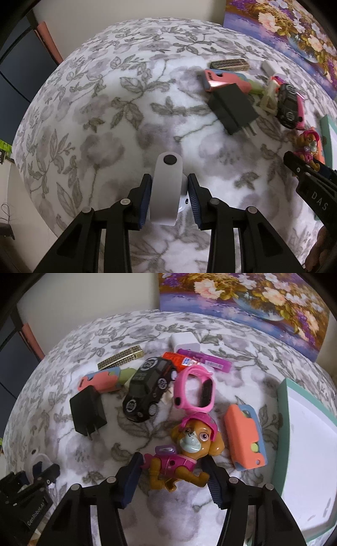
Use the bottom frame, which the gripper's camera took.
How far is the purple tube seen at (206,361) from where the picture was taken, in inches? 6.6 inches.
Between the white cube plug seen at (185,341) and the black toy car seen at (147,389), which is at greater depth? The white cube plug.
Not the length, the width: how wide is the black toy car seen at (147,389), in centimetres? 3.4 centimetres.
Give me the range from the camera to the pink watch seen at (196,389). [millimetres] 161 millimetres.
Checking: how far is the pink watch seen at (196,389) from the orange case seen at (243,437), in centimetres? 8.6 centimetres.
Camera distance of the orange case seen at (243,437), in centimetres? 11.0 centimetres.
